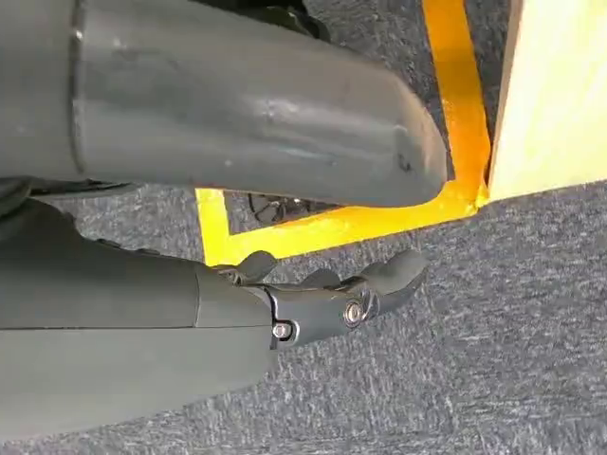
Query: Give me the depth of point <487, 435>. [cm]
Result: Approximately 56.3 cm
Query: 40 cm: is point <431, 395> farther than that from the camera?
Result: Yes
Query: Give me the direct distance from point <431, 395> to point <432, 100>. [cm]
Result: Approximately 44.7 cm
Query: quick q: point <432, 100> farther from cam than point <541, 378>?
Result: Yes
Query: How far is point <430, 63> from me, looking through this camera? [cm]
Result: Approximately 63.3 cm
